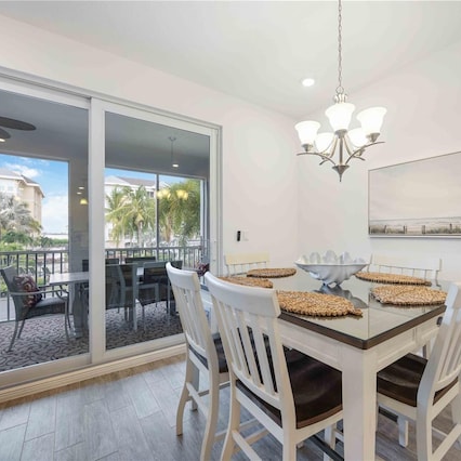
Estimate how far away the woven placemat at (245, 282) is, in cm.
171.6
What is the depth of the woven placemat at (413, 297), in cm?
136.8
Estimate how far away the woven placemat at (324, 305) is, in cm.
121.7
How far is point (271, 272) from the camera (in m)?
2.043
